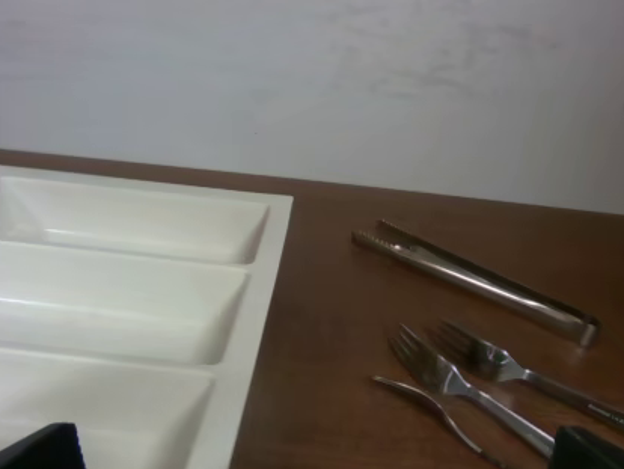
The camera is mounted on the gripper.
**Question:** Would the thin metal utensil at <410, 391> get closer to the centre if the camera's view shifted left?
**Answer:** No.

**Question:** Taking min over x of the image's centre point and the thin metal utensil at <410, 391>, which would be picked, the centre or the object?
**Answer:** The centre.

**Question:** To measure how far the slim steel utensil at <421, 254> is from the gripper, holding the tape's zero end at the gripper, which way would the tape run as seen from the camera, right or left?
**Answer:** Right.

